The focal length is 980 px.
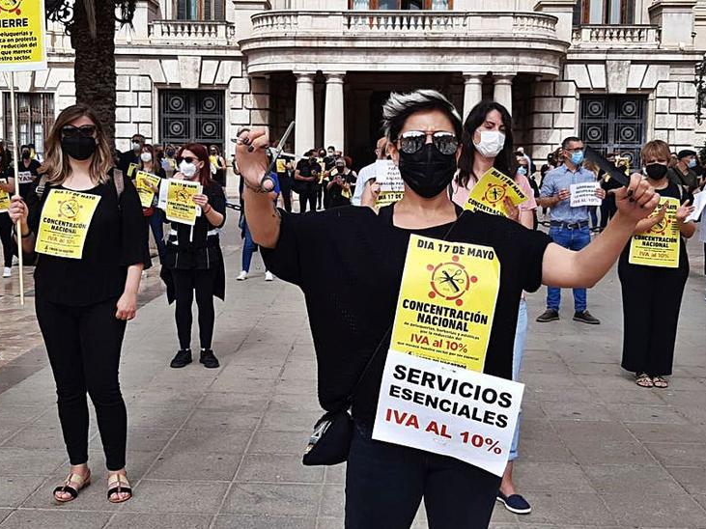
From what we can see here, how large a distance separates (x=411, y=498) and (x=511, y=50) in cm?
2823

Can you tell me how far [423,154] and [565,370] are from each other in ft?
19.2

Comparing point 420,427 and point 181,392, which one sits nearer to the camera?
point 420,427

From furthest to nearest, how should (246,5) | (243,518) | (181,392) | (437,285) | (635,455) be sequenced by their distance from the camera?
(246,5) > (181,392) > (635,455) > (243,518) > (437,285)

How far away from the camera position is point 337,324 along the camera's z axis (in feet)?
9.81

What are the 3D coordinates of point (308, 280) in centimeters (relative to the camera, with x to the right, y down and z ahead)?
(-14, 5, 306)

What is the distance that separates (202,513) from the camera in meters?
4.83

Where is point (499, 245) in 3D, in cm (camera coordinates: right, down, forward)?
(45, -6, 297)

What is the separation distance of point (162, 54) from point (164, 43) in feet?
1.21

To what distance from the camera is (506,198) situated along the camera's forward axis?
17.0ft

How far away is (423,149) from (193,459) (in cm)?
332

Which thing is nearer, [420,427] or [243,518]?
[420,427]

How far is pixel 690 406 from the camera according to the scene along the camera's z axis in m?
7.24

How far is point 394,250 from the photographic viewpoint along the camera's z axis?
294cm

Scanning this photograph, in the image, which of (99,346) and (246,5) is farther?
(246,5)

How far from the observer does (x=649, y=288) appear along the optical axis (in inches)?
314

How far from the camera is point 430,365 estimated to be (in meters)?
2.91

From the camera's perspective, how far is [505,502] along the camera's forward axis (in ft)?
16.3

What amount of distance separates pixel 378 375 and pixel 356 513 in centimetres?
43

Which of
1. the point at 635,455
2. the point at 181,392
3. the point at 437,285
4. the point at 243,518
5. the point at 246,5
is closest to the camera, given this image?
the point at 437,285

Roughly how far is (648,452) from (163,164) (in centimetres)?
1603

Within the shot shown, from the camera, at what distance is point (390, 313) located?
9.62 feet

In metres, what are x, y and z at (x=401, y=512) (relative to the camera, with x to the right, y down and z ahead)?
(0.15, 0.75, 2.97)
